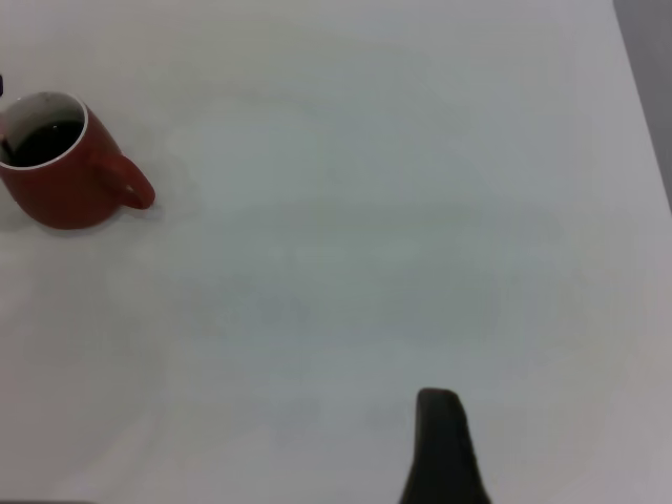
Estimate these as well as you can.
**Which is farther from the spot the photo was taken from, the cup located at (54, 194) or pixel (494, 98)?
a. the cup located at (54, 194)
b. pixel (494, 98)**
b

**Which is farther from the spot the photo was taken from, pixel (190, 77) or pixel (174, 356)?
a. pixel (174, 356)
b. pixel (190, 77)**
b

**Which is farther from the spot the photo was taken from, pixel (440, 128) or pixel (523, 321)?
a. pixel (440, 128)
b. pixel (523, 321)**
a

**Calculate the distance from pixel (190, 77) to the cup located at (54, 194).
a. 446 mm
b. 204 mm**
b

**From this vantage point, how far off is pixel (302, 140)?
a. 2725 mm
b. 611 mm
c. 1291 mm**
b

**How far is pixel (174, 356) to pixel (440, 128)?
a. 324 mm
b. 641 mm**
a

